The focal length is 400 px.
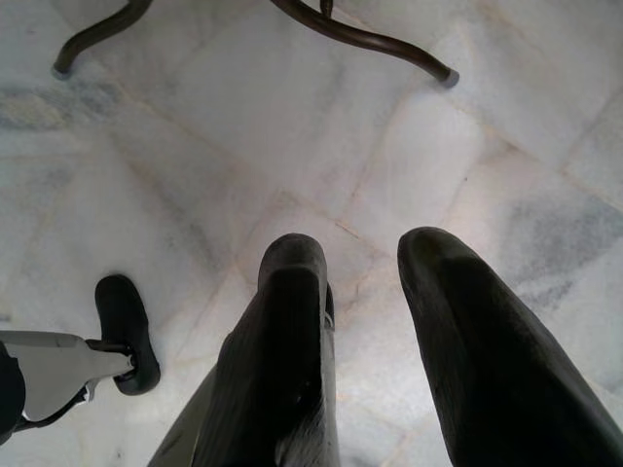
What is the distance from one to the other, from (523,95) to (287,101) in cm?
38.1

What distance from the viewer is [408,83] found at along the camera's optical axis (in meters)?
0.633

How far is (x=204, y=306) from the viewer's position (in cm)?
64.8

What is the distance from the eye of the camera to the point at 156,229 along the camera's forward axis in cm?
64.9

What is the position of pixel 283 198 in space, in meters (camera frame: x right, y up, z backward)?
(-0.048, 0.053, -0.642)

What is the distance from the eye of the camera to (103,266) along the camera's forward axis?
653 millimetres

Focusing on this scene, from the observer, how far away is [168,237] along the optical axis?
648 millimetres

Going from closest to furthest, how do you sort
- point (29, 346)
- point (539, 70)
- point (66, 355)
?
1. point (29, 346)
2. point (66, 355)
3. point (539, 70)

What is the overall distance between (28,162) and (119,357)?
37.0 centimetres

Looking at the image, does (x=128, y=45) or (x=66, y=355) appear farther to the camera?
(x=128, y=45)

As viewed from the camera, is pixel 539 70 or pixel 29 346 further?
pixel 539 70

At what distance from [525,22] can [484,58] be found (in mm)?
87

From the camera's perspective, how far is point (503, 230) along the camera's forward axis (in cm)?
63.4

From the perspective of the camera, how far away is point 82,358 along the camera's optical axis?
463 mm

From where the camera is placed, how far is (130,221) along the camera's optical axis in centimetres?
65.0

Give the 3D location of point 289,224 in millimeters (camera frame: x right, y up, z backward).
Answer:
(-38, 12, -642)

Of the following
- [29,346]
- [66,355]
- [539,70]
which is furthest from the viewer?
[539,70]

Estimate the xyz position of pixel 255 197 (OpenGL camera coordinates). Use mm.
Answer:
(-94, 57, -643)

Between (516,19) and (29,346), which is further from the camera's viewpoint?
(516,19)

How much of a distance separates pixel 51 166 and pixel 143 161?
0.160 m

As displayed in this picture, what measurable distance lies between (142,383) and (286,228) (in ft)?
1.124

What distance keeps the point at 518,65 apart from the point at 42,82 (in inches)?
31.00

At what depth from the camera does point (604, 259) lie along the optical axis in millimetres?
630
